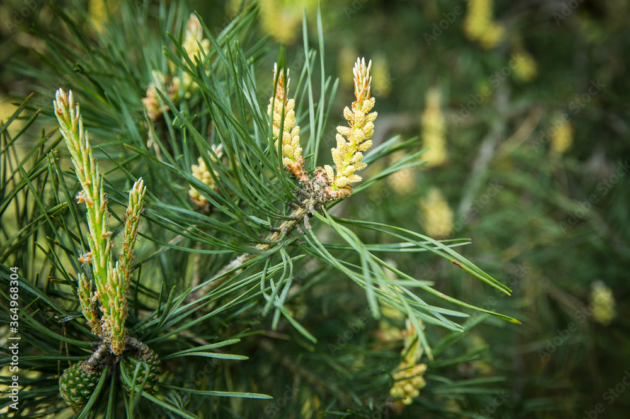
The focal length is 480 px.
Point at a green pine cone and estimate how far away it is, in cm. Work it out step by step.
Location: (78, 384)
Edge pixels: (68, 404), (86, 360)
Size in the image = sqrt((86 - 68)^2 + (404 - 360)^2) = 48 px
Actual size: about 2.3 cm
Depth = focal length * actual size / size in the image = 480 * 2.3 / 48 = 23.0 cm
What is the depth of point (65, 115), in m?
0.202
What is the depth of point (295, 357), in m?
0.335
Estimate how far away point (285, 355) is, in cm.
33.3
